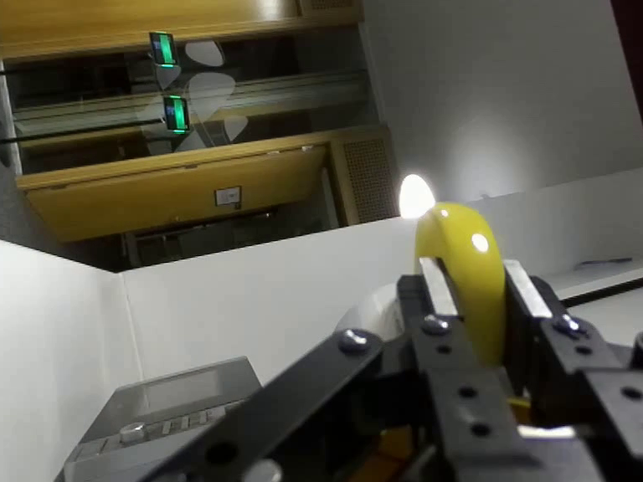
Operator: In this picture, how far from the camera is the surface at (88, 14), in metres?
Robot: 4.16 metres
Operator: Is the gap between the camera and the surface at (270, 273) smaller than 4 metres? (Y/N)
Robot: Y
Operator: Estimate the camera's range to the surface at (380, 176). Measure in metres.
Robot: 4.38 metres
